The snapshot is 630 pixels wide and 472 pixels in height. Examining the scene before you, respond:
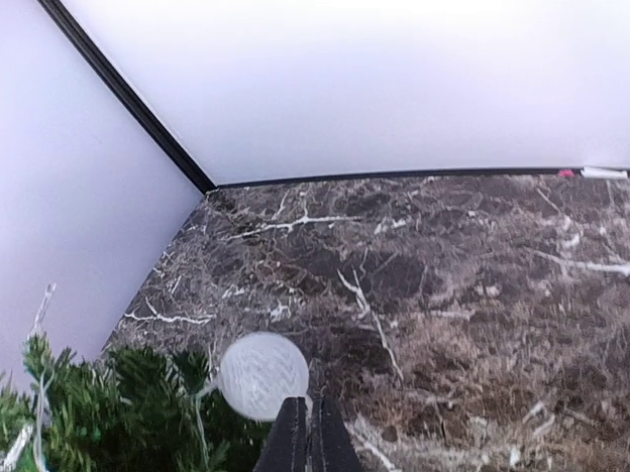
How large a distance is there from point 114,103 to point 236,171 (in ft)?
1.083

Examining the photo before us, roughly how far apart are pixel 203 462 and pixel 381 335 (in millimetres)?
247

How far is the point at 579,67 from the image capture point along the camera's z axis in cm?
26.9

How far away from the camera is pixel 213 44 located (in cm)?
47.7

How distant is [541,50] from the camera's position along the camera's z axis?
28.2 cm

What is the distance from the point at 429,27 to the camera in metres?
0.328

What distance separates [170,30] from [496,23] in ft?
1.623

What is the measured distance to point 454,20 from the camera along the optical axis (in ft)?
1.008

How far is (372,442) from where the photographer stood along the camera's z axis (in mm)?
278

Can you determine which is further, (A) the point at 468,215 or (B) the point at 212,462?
(A) the point at 468,215

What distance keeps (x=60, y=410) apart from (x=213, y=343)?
14.58 inches

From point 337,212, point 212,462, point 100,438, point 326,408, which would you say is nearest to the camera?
point 326,408

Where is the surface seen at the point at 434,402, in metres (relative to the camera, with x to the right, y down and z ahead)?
(0.109, 0.151, 0.276)

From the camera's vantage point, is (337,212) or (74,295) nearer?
(337,212)

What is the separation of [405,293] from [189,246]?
18.40 inches

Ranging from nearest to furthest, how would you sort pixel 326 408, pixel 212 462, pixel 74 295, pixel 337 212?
1. pixel 326 408
2. pixel 212 462
3. pixel 337 212
4. pixel 74 295

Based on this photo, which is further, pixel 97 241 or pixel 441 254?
pixel 97 241

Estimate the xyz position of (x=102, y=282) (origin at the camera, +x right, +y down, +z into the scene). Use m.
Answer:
(-0.457, 0.102, 0.644)

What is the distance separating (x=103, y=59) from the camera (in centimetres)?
58.7

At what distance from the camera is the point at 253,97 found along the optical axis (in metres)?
0.541

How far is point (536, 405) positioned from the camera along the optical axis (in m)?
0.226

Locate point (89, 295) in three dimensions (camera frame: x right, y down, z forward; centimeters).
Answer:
(-47.8, 12.6, 61.9)

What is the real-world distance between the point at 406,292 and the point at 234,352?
23.9cm
